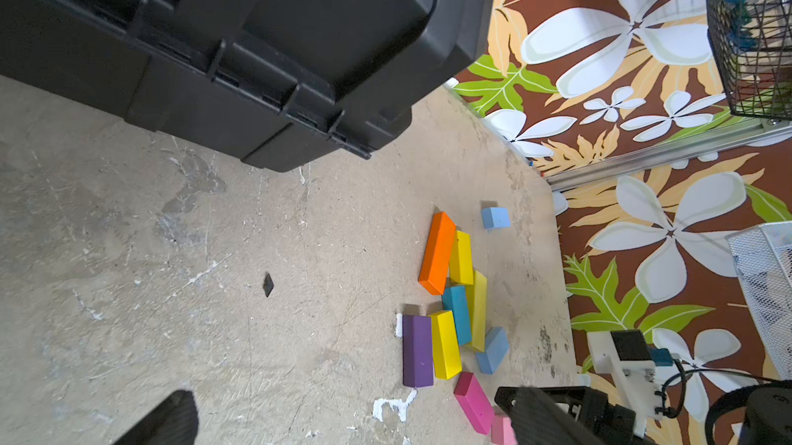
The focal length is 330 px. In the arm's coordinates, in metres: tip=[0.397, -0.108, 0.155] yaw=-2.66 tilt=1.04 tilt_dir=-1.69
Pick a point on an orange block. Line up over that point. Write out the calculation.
Orange block: at (433, 272)
Going straight down, the gripper lands at: (192, 374)
Gap right in the image: about 0.231 m
Gap up in the image: about 0.084 m
Image right, in the arm's axes = (cos(yaw), sin(yaw)) = (cos(-2.66), sin(-2.66)) = (-0.886, -0.463)
Image up, in the arm's axes = (-sin(yaw), cos(yaw)) = (0.463, -0.886)
Move = gap right * image right + gap up * image up = 0.231 * (-0.886, -0.463) + 0.084 * (0.463, -0.886) = (-0.166, -0.181) m
Target = tip + move = (0.397, -0.108) + (-0.166, -0.181) = (0.231, -0.289) m
Length of the move = sqrt((-0.166)^2 + (-0.181)^2) = 0.246 m
Lined up already (within 0.02 m)? 0.246 >= 0.02, so no
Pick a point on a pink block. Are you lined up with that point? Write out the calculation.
Pink block: at (469, 395)
Going straight down, the gripper lands at: (192, 374)
Gap right in the image: about 0.289 m
Gap up in the image: about -0.036 m
Image right, in the arm's axes = (cos(yaw), sin(yaw)) = (cos(-2.66), sin(-2.66)) = (-0.886, -0.463)
Image up, in the arm's axes = (-sin(yaw), cos(yaw)) = (0.463, -0.886)
Move = gap right * image right + gap up * image up = 0.289 * (-0.886, -0.463) + (-0.036) * (0.463, -0.886) = (-0.273, -0.102) m
Target = tip + move = (0.397, -0.108) + (-0.273, -0.102) = (0.124, -0.210) m
Length of the move = sqrt((-0.273)^2 + (-0.102)^2) = 0.291 m
Lined up (within 0.02 m)? 0.291 >= 0.02, so no
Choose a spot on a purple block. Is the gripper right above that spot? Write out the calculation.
Purple block: at (417, 325)
Going straight down, the gripper lands at: (192, 374)
Gap right in the image: about 0.197 m
Gap up in the image: about 0.030 m
Image right, in the arm's axes = (cos(yaw), sin(yaw)) = (cos(-2.66), sin(-2.66)) = (-0.886, -0.463)
Image up, in the arm's axes = (-sin(yaw), cos(yaw)) = (0.463, -0.886)
Move = gap right * image right + gap up * image up = 0.197 * (-0.886, -0.463) + 0.030 * (0.463, -0.886) = (-0.161, -0.118) m
Target = tip + move = (0.397, -0.108) + (-0.161, -0.118) = (0.236, -0.226) m
Length of the move = sqrt((-0.161)^2 + (-0.118)^2) = 0.200 m
Lined up (within 0.02 m)? 0.200 >= 0.02, so no
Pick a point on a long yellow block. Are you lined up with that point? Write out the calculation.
Long yellow block: at (476, 292)
Going straight down, the gripper lands at: (192, 374)
Gap right in the image: about 0.320 m
Gap up in the image: about 0.070 m
Image right, in the arm's axes = (cos(yaw), sin(yaw)) = (cos(-2.66), sin(-2.66)) = (-0.886, -0.463)
Image up, in the arm's axes = (-sin(yaw), cos(yaw)) = (0.463, -0.886)
Move = gap right * image right + gap up * image up = 0.320 * (-0.886, -0.463) + 0.070 * (0.463, -0.886) = (-0.251, -0.210) m
Target = tip + move = (0.397, -0.108) + (-0.251, -0.210) = (0.146, -0.318) m
Length of the move = sqrt((-0.251)^2 + (-0.210)^2) = 0.327 m
Lined up (within 0.02 m)? 0.327 >= 0.02, so no
